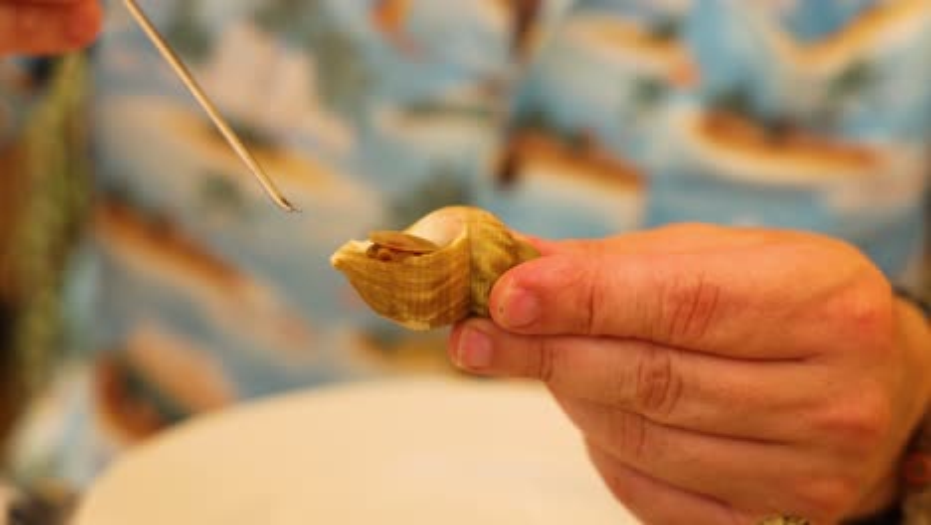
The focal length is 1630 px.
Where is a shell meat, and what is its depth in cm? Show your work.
Position in the image: (432, 267)
Edges: (351, 283), (536, 249)
Apparent size = sqrt((536 - 351)^2 + (283 - 249)^2) = 188 px
True size: about 4.6 cm
Distance = focal length * true size / apparent size = 1630 * 4.6 / 188 = 39.9 cm
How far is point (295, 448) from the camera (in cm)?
53.7
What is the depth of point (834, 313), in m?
0.424
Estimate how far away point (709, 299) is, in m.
0.410
